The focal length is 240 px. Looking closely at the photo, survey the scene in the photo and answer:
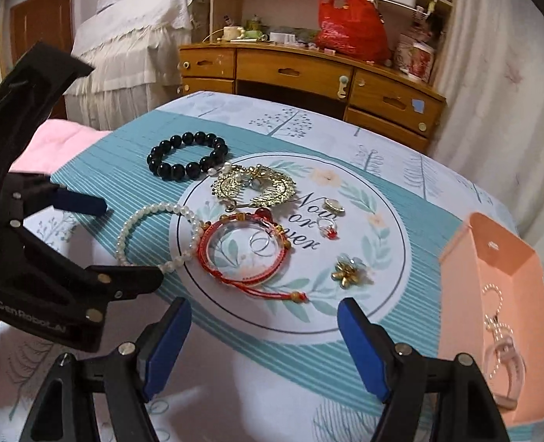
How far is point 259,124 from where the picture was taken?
320 millimetres

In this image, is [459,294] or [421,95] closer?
[459,294]

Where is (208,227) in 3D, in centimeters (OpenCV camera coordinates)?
(-4.8, 0.5, 17.5)

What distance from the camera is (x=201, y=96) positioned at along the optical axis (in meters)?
0.41

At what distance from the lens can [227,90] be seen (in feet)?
3.16

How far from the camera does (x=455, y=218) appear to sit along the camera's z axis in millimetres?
221

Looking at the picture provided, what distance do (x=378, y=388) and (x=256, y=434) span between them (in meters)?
0.07

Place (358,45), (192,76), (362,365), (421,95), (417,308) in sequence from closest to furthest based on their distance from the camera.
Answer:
(362,365), (417,308), (421,95), (358,45), (192,76)

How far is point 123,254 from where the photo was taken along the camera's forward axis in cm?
15.3

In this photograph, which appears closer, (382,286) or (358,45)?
(382,286)

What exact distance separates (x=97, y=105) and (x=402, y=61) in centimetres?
188.4

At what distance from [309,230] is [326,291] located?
0.05 metres

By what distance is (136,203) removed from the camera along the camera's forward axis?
0.19 metres

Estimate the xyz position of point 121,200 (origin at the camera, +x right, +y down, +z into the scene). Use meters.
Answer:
(-0.144, -0.021, 0.194)

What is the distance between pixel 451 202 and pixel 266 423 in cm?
30.7

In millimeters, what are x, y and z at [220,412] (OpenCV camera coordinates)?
(-26, 99, 92)

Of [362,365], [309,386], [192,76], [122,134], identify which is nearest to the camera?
[362,365]

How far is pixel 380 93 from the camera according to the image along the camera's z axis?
705mm

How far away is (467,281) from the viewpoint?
119 mm

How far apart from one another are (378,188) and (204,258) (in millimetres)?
190

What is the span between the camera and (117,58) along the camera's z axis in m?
0.92

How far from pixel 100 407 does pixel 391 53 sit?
143.6 centimetres

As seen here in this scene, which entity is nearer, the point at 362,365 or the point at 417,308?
the point at 362,365
